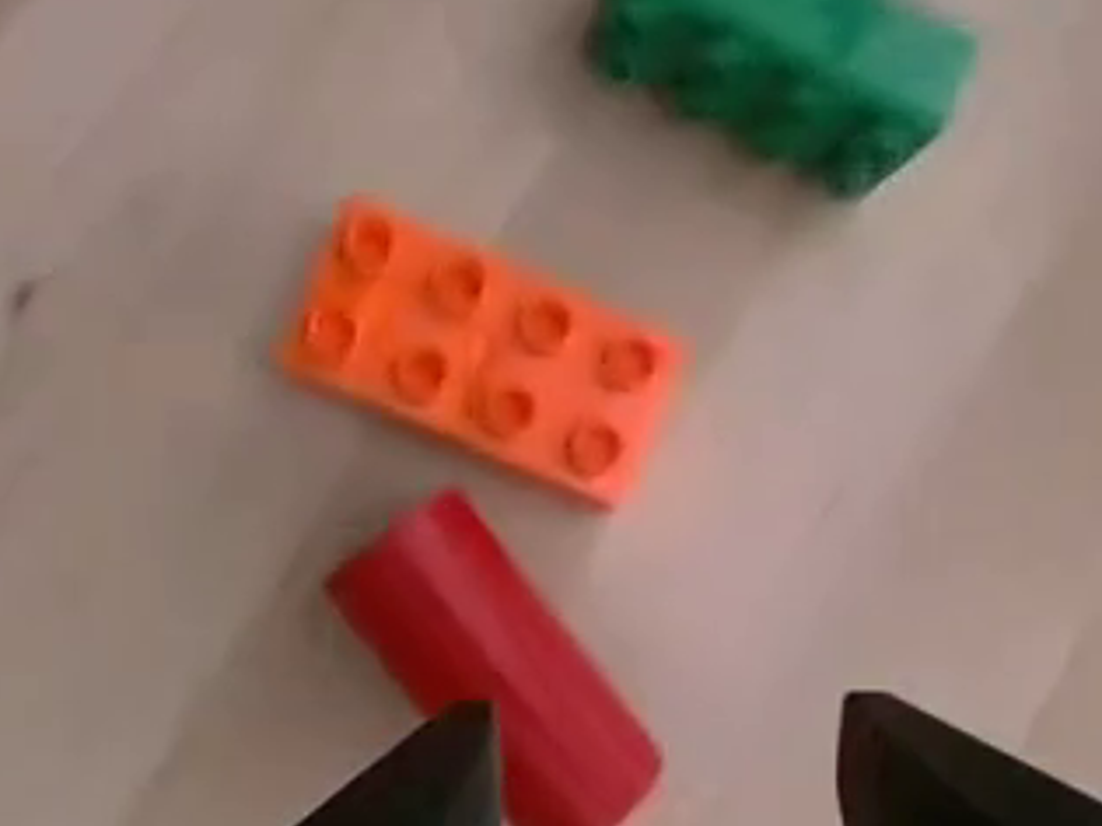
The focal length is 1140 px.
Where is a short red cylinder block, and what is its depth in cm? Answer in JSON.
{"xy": [484, 673], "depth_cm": 18.6}
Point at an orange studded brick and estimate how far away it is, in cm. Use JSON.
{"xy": [484, 344], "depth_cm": 19.4}
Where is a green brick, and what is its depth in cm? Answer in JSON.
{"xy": [785, 57], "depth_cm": 19.1}
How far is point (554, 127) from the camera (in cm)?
21.6
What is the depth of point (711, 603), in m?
0.22
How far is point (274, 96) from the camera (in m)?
0.21
